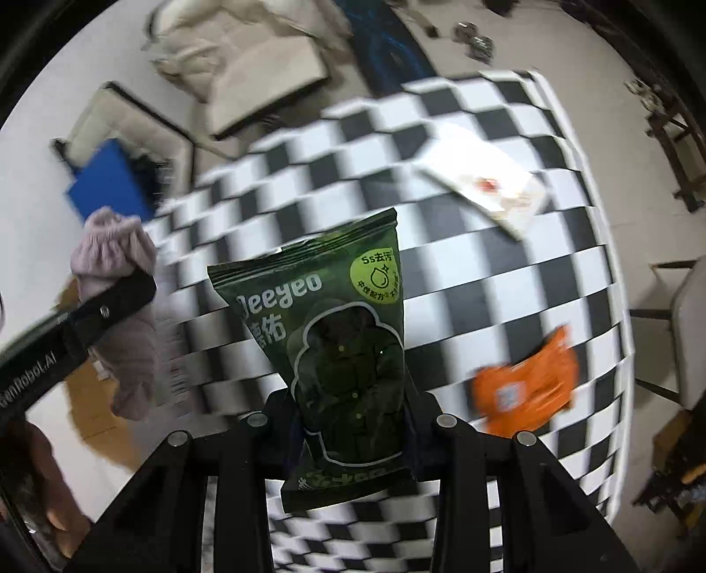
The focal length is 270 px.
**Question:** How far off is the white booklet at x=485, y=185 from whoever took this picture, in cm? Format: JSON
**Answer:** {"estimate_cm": 19.6}

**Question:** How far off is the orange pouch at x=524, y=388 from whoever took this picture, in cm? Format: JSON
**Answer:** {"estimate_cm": 17.9}

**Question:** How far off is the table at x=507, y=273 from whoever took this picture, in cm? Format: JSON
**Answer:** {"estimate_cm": 19.3}

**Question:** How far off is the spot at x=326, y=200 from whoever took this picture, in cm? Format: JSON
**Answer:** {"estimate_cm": 23.8}

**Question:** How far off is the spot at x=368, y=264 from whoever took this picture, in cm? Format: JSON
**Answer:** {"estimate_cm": 9.5}

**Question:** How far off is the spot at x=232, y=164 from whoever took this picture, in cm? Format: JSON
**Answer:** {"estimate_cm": 27.3}

